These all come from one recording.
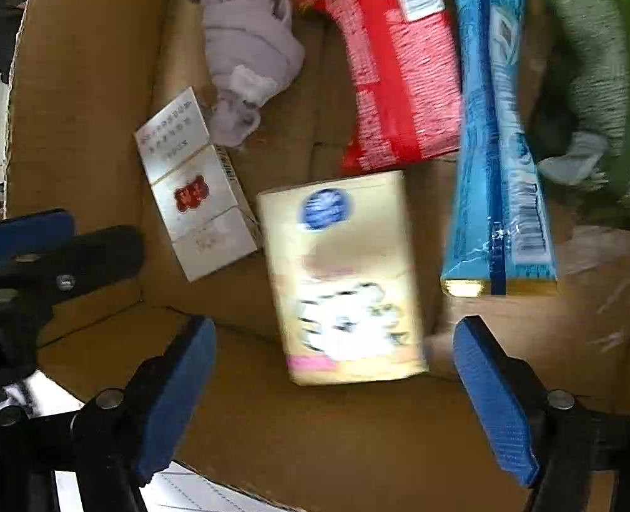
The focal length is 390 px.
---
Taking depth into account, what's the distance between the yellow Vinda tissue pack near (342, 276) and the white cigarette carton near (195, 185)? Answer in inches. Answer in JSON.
{"estimate_in": 4.1}
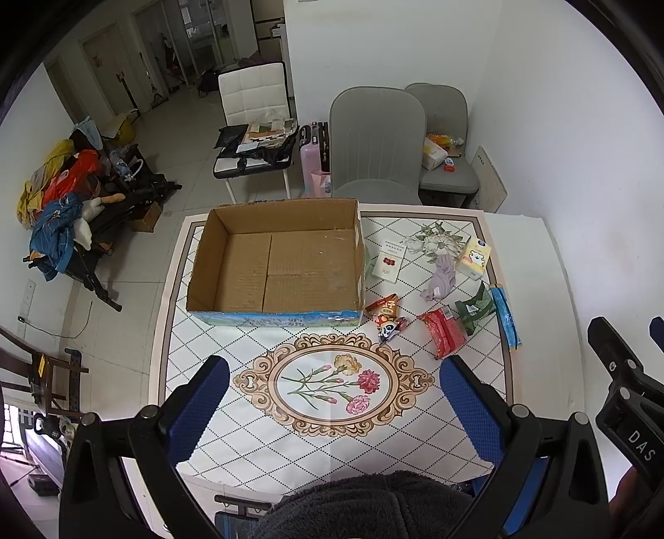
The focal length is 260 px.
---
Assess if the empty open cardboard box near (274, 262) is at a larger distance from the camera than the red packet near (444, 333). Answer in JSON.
{"estimate": true}
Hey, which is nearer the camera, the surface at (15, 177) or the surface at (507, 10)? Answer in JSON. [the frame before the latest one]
{"estimate": "surface at (507, 10)"}
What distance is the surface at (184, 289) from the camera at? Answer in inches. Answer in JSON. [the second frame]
{"estimate_in": 22.5}
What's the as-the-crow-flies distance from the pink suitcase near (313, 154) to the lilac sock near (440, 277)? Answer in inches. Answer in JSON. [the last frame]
{"estimate_in": 36.8}
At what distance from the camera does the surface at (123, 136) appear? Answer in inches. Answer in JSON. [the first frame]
{"estimate_in": 8.2}
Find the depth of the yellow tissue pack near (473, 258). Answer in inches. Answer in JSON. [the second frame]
{"estimate_in": 21.1}
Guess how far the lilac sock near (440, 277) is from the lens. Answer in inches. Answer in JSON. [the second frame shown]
{"estimate_in": 21.5}
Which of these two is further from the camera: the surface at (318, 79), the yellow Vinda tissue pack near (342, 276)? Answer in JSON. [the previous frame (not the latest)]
{"estimate": "surface at (318, 79)"}
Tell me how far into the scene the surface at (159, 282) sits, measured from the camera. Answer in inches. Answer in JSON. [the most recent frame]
{"estimate_in": 55.2}
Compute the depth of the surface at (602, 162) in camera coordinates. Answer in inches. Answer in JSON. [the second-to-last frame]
{"estimate_in": 4.9}
